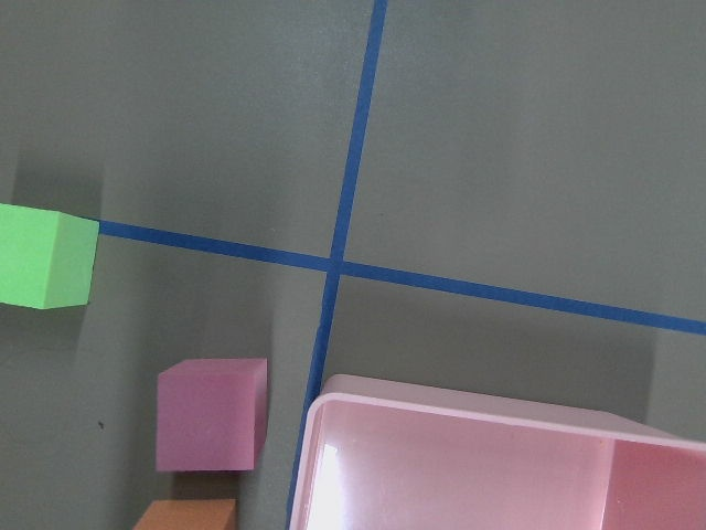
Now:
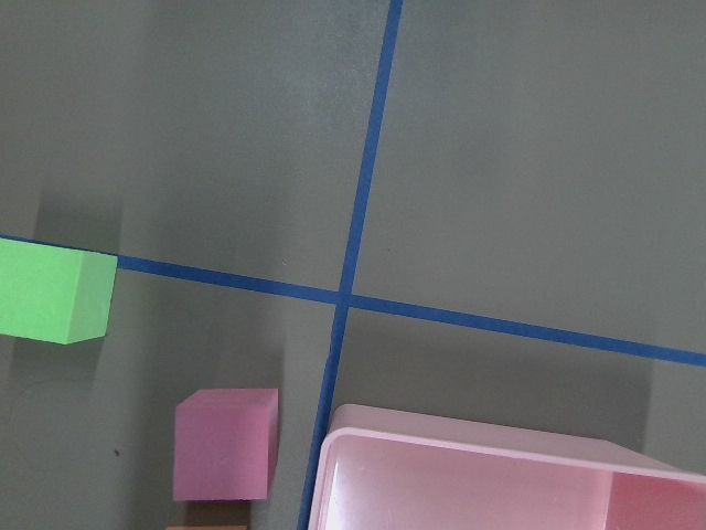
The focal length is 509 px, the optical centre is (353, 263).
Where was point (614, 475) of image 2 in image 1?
[616, 444]
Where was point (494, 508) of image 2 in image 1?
[491, 481]
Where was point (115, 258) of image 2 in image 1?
[96, 224]
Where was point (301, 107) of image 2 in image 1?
[290, 65]
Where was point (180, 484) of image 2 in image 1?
[163, 454]
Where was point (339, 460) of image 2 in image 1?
[329, 431]
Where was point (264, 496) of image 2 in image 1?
[250, 467]
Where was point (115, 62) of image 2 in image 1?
[93, 18]
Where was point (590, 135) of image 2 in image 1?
[593, 94]
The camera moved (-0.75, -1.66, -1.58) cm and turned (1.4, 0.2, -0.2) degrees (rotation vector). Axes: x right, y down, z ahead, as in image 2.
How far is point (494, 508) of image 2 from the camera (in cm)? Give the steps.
Match in image 1: (491, 481)
Lens distortion: small
With the camera's turn undone = (491, 481) rotated by (-1.4, -0.2, 0.2) degrees = (490, 496)
Shift in y = 496 − 508 = -12 px
Pixels from centre = 496 − 263 = 233 px
Depth = (focal length × move down − pixels from centre × move ahead) ÷ shift = (509 × (-1.66) − 233 × (-1.58)) ÷ (-12) = (-844.94 − (-368.14)) ÷ (-12) = -476.8 ÷ (-12) = 39.7 cm
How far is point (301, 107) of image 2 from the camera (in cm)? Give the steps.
Match in image 1: (290, 65)
Lens distortion: small
With the camera's turn undone = (290, 65) rotated by (-1.4, -0.2, 0.2) degrees = (289, 79)
Shift in y = 79 − 107 = -28 px
Pixels from centre = 79 − 263 = -184 px
Depth = (focal length × move down − pixels from centre × move ahead) ÷ shift = (509 × (-1.66) − (-184) × (-1.58)) ÷ (-28) = (-844.94 − 290.72) ÷ (-28) = -1135.66 ÷ (-28) = 40.6 cm
